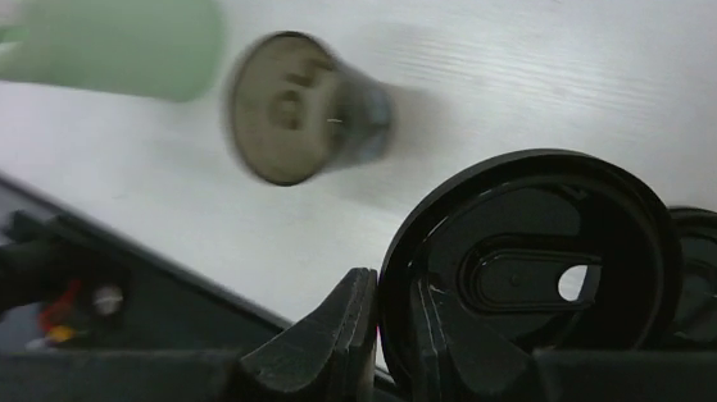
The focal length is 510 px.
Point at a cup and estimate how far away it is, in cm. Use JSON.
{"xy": [309, 117], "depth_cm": 35.8}
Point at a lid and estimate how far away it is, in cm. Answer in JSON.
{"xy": [534, 223], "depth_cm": 14.5}
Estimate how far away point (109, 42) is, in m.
0.34
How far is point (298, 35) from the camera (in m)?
0.28
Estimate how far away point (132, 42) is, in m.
0.36
